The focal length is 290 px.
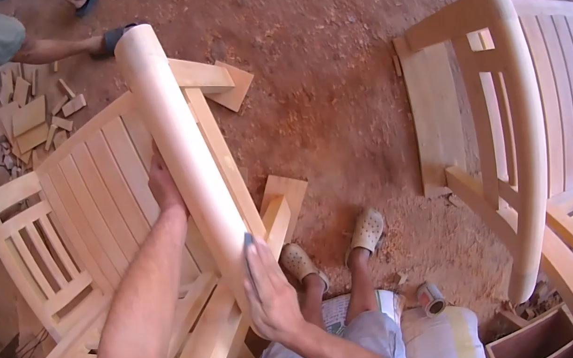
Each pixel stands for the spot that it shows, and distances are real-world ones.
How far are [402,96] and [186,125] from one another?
83.7 centimetres

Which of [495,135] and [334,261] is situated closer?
[495,135]

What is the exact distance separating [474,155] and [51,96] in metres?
1.971

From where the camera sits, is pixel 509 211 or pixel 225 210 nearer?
pixel 225 210

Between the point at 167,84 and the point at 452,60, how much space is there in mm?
1019

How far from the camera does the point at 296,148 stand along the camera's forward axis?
1.074 meters

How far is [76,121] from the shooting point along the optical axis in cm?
114.1

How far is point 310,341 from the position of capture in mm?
385

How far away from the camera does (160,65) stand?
0.384 m

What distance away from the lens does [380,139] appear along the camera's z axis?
1.038m

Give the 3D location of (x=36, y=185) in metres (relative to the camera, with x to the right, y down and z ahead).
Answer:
(-0.843, -0.002, 0.709)

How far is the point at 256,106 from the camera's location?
1.049 meters

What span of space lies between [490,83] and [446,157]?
1.677 ft

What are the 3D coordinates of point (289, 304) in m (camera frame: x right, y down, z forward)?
(0.008, 0.190, 0.411)

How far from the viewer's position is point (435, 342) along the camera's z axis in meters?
0.968

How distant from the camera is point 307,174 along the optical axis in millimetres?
1096

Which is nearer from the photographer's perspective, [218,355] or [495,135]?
[218,355]

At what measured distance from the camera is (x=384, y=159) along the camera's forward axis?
1.048 m

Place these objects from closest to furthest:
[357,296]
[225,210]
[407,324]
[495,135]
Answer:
[225,210] → [495,135] → [357,296] → [407,324]

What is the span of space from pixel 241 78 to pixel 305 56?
0.817 feet

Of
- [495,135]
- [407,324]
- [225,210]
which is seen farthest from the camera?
[407,324]

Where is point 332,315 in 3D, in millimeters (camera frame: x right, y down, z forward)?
(203, 547, 1076)

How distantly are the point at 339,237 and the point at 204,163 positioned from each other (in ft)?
2.862
